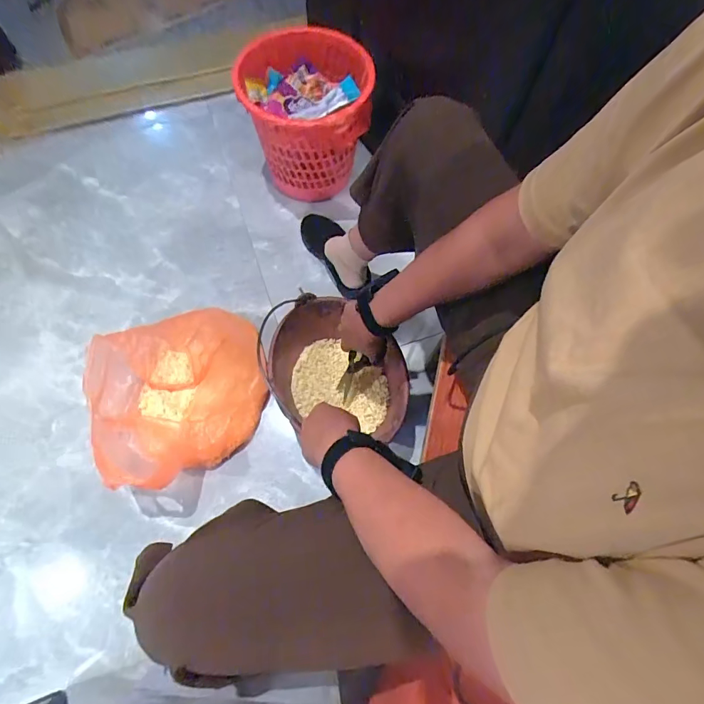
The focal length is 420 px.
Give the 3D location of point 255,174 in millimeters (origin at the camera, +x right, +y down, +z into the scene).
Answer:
(-236, -434, 1015)

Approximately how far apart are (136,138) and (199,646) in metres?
1.114

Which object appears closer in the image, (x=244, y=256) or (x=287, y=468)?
(x=287, y=468)

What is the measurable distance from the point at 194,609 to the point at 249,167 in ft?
3.144

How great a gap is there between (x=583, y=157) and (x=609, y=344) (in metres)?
0.168

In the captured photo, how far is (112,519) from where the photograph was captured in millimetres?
770

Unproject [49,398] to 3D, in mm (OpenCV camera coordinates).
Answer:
(-598, 92, 822)

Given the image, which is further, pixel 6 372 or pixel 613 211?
pixel 6 372

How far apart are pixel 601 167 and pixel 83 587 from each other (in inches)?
38.07

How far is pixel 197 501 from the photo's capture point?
0.773m

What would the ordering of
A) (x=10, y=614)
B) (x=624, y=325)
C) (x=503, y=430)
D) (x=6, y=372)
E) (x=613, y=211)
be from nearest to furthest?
(x=624, y=325), (x=613, y=211), (x=503, y=430), (x=10, y=614), (x=6, y=372)

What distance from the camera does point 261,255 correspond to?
3.117ft

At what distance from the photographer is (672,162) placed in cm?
23.6

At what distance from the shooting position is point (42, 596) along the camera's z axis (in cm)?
72.7

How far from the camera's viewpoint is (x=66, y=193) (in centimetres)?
100.8

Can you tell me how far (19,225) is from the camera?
100.9 centimetres

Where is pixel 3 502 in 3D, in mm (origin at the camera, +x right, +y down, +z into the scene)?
(-650, 281, 775)

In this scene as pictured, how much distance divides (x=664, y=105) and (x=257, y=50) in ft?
2.794

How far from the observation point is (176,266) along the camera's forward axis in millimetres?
910

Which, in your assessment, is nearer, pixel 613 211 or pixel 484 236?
pixel 613 211

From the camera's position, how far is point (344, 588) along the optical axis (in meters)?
0.334

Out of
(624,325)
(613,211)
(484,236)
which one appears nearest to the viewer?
(624,325)

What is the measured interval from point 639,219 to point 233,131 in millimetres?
1076
